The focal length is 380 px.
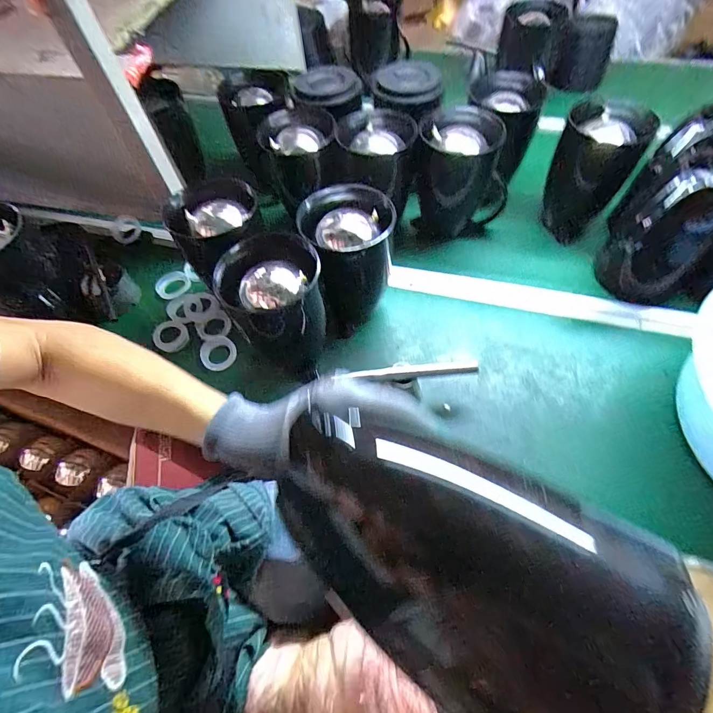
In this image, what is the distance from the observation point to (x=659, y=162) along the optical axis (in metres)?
0.568

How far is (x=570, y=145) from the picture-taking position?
25.44 inches

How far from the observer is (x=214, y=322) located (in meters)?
0.661

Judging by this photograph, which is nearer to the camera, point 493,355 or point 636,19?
point 493,355

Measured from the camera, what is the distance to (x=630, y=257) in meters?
0.591

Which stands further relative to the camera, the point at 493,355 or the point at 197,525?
the point at 493,355

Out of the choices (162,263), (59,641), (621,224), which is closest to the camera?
(59,641)

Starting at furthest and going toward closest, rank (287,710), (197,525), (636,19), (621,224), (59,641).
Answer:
(636,19) → (621,224) → (197,525) → (287,710) → (59,641)

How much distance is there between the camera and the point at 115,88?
48.8 cm

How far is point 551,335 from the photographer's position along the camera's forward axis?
612mm

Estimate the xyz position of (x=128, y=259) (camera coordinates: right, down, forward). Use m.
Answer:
(-0.424, -0.180, 0.714)

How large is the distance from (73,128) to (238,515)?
713 mm

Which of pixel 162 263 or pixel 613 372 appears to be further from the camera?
pixel 162 263

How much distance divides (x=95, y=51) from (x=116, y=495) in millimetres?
523

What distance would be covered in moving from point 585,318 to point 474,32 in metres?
1.489

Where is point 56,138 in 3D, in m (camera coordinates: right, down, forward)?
(-0.552, -0.400, 0.704)

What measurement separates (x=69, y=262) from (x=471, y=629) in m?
0.755

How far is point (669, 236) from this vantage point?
56.1 cm

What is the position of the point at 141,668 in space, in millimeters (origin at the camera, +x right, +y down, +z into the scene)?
(-153, 222, 272)

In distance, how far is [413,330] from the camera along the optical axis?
620mm

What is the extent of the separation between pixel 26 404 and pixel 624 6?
79.00 inches

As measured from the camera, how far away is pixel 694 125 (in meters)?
0.542

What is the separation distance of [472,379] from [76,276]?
26.13 inches
